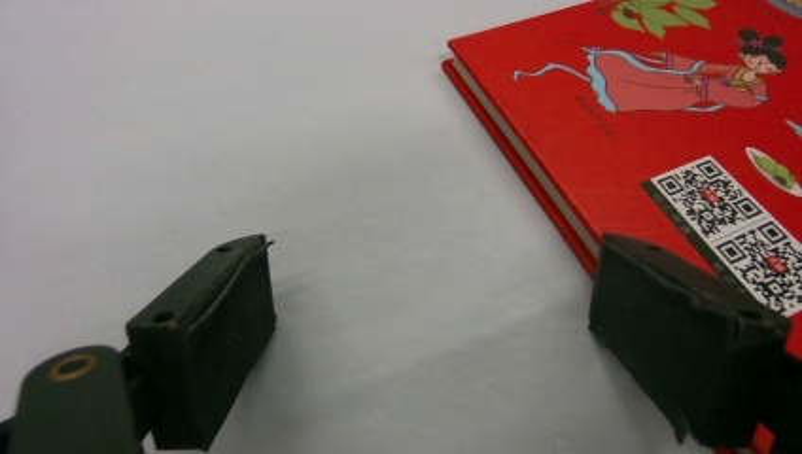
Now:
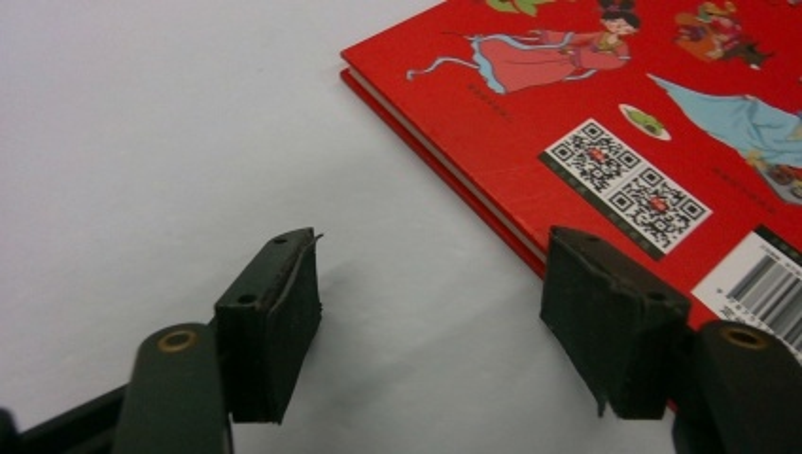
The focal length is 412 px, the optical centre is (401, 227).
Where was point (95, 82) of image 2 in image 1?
[285, 53]
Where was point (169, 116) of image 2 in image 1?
[360, 94]
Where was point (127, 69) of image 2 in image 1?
[315, 44]
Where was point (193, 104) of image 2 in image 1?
[383, 86]
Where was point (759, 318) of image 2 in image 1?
out of view
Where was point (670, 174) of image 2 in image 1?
moved
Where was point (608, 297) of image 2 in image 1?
on the gripper
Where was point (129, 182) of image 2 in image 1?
[324, 155]
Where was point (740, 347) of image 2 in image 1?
on the gripper
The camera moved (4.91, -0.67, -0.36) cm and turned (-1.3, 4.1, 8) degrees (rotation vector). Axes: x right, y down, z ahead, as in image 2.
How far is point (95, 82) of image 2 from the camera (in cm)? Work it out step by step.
In image 1: (285, 53)
Lens distortion: small
Without the rotation = (285, 53) rotated by (1.3, -4.1, -8) degrees = (226, 58)
Shift in x = 226 − 95 = 131 px
Pixels from centre = 226 − 401 = -175 px
Depth = (focal length × move right − pixels from centre × move ahead) ÷ shift = (412 × 4.91 − (-175) × (-0.36)) ÷ 131 = (2022.92 − 63) ÷ 131 = 1959.92 ÷ 131 = 15.0 cm
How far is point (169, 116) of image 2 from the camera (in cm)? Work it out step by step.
In image 1: (360, 94)
Lens distortion: small
Without the rotation = (360, 94) rotated by (1.3, -4.1, -8) degrees = (310, 91)
Shift in x = 310 − 169 = 141 px
Pixels from centre = 310 − 401 = -91 px
Depth = (focal length × move right − pixels from centre × move ahead) ÷ shift = (412 × 4.91 − (-91) × (-0.36)) ÷ 141 = (2022.92 − 32.76) ÷ 141 = 1990.16 ÷ 141 = 14.1 cm
